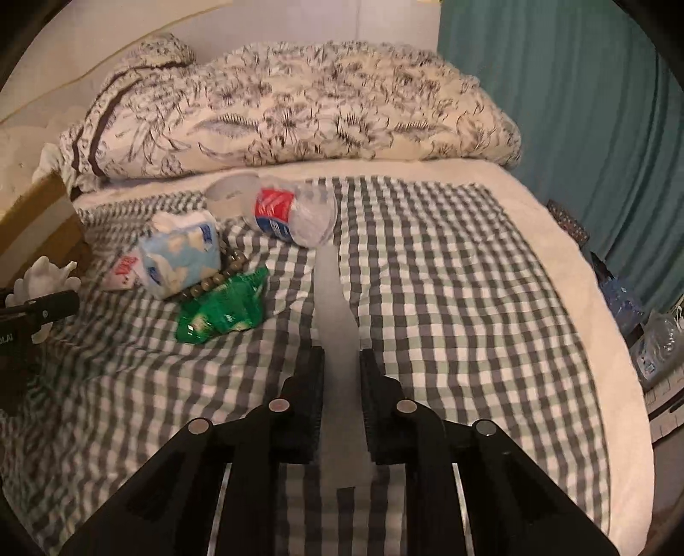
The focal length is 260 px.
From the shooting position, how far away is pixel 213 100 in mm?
355

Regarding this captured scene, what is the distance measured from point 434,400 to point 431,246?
15.8 centimetres

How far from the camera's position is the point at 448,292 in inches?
8.64

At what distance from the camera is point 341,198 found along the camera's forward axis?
31.5 cm

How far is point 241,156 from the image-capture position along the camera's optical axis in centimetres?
39.9

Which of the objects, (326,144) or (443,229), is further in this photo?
(326,144)

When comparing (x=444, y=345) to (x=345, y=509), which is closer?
(x=345, y=509)

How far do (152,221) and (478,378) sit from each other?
362 mm

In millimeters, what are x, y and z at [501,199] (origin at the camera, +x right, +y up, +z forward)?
(255, 140, 348)

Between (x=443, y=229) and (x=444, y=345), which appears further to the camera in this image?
(x=443, y=229)

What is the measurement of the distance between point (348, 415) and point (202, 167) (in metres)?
0.49

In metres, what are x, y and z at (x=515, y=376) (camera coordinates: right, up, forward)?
(0.135, -0.069, 0.164)

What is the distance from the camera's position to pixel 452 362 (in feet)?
0.58

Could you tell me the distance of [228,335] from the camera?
7.74 inches

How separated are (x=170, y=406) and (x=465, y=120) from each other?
0.63 meters

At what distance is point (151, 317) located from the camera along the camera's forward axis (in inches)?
7.93

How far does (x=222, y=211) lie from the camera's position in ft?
0.99

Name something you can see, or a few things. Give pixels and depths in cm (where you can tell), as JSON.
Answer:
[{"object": "green packet", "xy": [222, 308], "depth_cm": 19.0}, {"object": "tissue pack", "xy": [179, 256], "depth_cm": 19.3}, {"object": "plastic bottle", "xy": [290, 213], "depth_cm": 22.5}, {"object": "teal curtain", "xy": [576, 107]}, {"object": "bead string", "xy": [213, 278]}, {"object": "long grey strip", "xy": [337, 324], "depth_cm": 13.3}]
